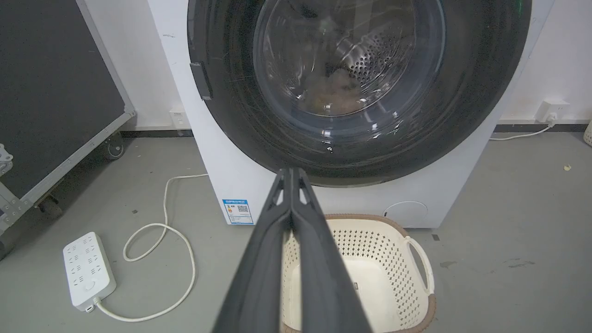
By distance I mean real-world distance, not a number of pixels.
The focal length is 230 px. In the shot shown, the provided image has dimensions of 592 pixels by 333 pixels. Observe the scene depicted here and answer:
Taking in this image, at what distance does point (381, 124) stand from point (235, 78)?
288mm

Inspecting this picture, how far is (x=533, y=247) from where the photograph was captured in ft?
1.939

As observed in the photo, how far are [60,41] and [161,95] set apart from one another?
1.262ft

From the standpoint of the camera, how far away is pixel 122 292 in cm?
57.4

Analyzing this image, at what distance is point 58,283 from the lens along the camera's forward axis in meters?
0.598

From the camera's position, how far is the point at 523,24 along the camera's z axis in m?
0.275

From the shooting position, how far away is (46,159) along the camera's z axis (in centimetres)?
70.3

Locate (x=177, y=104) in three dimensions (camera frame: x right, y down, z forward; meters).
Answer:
(-0.561, -0.272, 1.070)

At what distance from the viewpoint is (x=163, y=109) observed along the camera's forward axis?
1094 mm

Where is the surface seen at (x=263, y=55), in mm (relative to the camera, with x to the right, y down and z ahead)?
(-55, -186, 393)

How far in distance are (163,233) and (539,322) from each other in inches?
39.42

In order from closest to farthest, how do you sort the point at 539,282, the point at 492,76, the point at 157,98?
the point at 492,76, the point at 539,282, the point at 157,98

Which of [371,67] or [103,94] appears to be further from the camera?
[103,94]

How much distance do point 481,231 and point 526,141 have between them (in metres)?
0.634

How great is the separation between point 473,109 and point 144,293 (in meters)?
0.827

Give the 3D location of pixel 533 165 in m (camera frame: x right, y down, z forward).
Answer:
(0.929, 0.014, 0.833)

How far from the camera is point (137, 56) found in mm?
941

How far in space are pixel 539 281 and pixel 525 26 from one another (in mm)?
617

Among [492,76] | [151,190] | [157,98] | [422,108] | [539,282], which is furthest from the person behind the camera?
[157,98]

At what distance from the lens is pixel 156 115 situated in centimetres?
111.6

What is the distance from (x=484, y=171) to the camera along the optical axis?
2.730 feet

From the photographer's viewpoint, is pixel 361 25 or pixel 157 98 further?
pixel 157 98

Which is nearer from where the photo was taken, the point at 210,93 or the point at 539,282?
the point at 210,93
